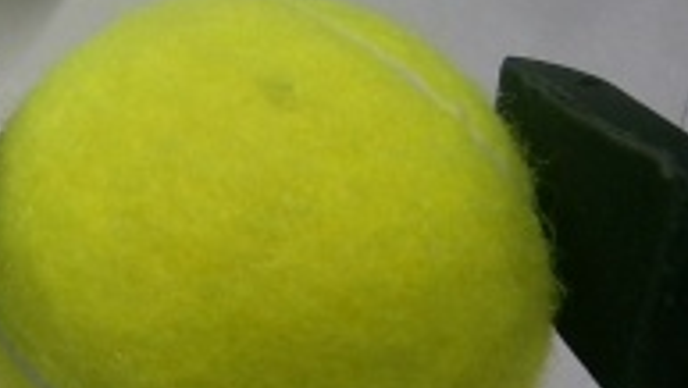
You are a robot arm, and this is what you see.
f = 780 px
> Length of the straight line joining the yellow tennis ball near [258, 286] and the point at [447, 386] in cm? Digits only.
2.2
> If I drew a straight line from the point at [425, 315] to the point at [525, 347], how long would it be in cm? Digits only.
1.6
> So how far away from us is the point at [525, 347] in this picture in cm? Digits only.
9.1
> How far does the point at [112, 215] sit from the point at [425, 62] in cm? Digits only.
4.3
